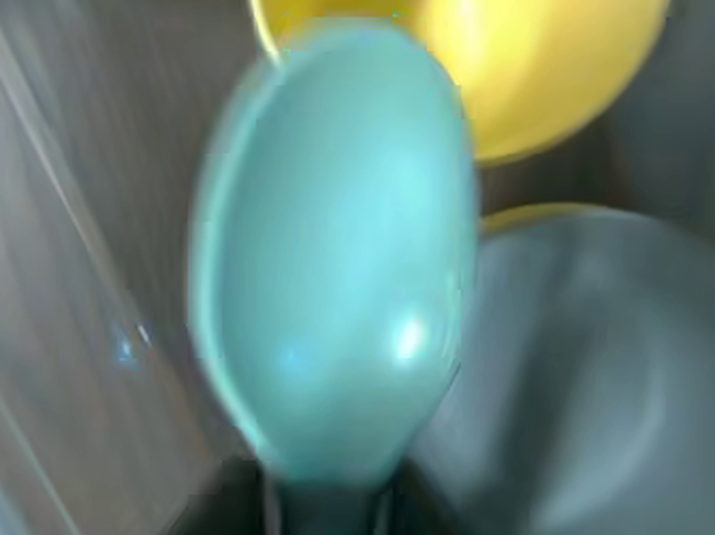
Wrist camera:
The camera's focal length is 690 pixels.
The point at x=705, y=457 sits 20 cm from the camera.
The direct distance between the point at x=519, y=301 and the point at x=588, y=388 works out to 3 cm.
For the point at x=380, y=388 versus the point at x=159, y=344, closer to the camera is the point at x=380, y=388.
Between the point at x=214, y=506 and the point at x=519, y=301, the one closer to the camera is the point at x=214, y=506.
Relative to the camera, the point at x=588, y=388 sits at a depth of 21 cm.
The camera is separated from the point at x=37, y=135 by 20 cm.
